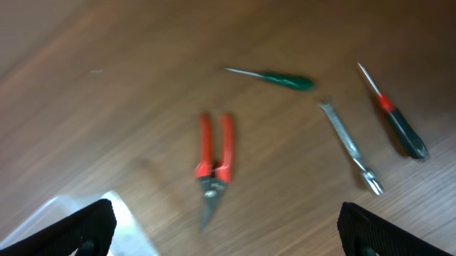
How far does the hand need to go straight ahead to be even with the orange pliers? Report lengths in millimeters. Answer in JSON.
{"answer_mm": 206}
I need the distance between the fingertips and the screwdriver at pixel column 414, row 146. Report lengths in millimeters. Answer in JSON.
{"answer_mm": 322}
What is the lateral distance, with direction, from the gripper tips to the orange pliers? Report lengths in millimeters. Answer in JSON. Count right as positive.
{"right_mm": -21}
